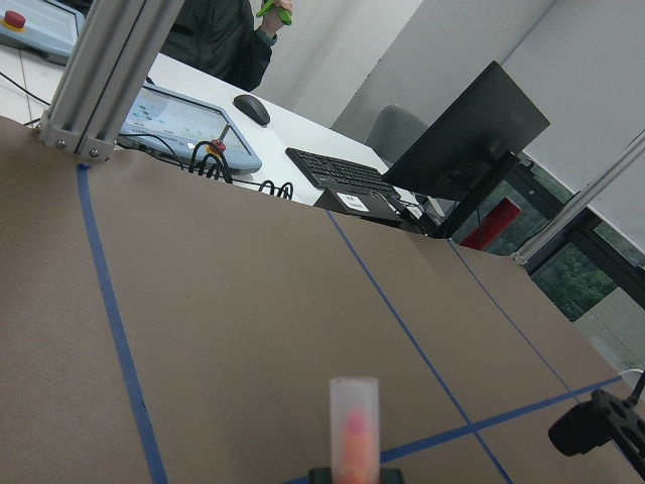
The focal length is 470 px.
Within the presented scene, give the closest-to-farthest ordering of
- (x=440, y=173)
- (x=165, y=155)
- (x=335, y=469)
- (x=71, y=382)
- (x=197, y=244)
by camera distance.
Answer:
(x=335, y=469)
(x=71, y=382)
(x=197, y=244)
(x=165, y=155)
(x=440, y=173)

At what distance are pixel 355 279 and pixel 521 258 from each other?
32.98 inches

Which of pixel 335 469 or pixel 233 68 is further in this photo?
pixel 233 68

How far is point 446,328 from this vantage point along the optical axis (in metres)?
0.73

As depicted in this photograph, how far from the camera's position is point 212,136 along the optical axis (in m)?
0.92

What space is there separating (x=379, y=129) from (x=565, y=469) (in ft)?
5.76

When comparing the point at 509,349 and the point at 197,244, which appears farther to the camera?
the point at 509,349

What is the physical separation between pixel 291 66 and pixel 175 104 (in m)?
1.73

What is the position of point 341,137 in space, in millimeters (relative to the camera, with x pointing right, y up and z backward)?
(65, 372, -1638)

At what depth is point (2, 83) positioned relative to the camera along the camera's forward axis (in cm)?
68.8

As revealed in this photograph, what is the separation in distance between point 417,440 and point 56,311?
14.26 inches

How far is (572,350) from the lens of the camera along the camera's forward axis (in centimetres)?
105.4

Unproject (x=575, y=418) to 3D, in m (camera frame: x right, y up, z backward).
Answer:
(0.169, -0.116, -0.310)

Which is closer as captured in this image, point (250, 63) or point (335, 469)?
point (335, 469)

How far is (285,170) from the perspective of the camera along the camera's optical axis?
1100 mm

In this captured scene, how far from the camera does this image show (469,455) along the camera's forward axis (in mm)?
522

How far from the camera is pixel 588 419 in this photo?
308mm

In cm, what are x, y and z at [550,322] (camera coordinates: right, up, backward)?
(54.3, -18.6, -111.2)

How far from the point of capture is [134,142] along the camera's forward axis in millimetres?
748

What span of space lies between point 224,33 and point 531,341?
120.3 centimetres

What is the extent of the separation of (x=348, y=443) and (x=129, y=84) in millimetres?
428

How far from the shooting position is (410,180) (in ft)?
3.49

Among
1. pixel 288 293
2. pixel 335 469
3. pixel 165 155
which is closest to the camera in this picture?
pixel 335 469
